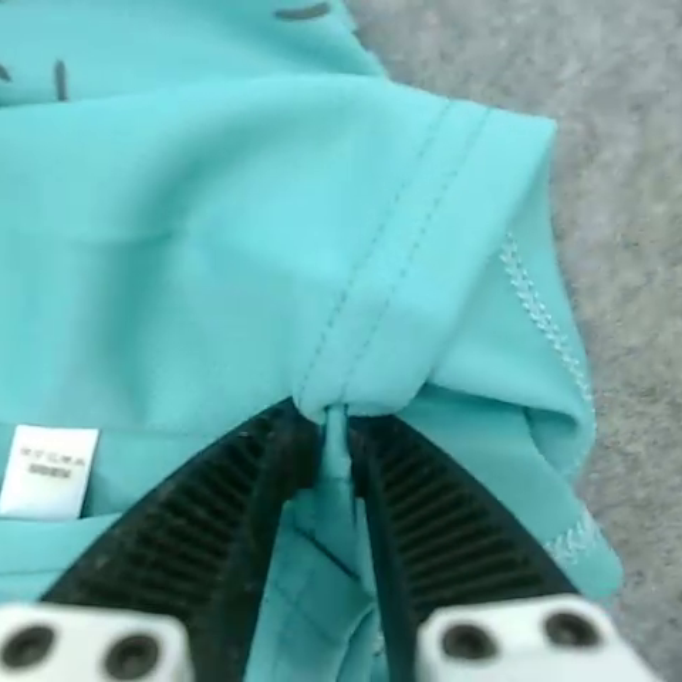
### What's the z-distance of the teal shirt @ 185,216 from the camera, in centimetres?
Depth: 13 cm.

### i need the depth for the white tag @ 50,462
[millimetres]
It's roughly 140 mm from the lens.

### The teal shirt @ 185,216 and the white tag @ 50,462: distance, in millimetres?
About 61 mm apart.

